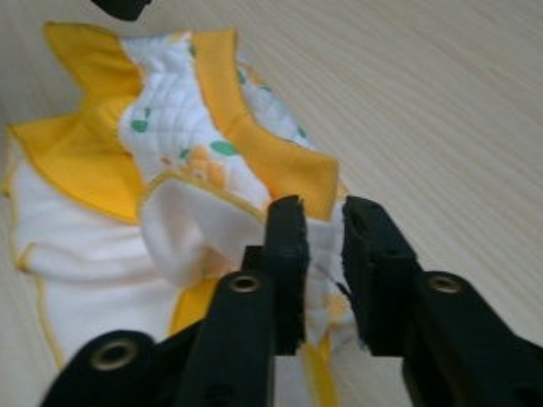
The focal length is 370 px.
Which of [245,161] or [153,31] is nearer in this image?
[245,161]

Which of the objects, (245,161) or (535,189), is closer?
(245,161)

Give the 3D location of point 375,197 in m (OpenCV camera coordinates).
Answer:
(0.064, -0.004, 0.225)

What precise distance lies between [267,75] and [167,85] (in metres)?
0.120

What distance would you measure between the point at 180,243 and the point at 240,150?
43 millimetres

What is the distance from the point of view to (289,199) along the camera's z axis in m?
0.097

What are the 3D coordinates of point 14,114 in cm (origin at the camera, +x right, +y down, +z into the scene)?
(-17.5, -6.1, 25.8)

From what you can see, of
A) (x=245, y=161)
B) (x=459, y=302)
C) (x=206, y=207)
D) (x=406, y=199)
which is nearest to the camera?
(x=459, y=302)

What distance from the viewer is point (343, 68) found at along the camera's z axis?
284mm

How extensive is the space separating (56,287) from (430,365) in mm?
193

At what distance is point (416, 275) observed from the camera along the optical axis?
0.071 m

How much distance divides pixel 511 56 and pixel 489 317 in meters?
0.319

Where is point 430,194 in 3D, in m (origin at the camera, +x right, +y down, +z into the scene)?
(0.099, -0.006, 0.225)

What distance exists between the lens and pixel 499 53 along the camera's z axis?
295 mm

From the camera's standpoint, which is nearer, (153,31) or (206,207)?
(206,207)

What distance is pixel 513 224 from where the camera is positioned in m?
0.215

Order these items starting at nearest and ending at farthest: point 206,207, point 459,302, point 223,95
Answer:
point 459,302 → point 206,207 → point 223,95

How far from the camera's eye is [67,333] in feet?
0.607

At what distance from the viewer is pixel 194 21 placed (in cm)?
31.3

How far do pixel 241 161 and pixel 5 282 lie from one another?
0.496ft

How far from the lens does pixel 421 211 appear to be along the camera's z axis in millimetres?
219

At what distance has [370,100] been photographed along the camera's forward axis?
26.6cm

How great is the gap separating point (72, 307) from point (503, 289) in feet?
0.747
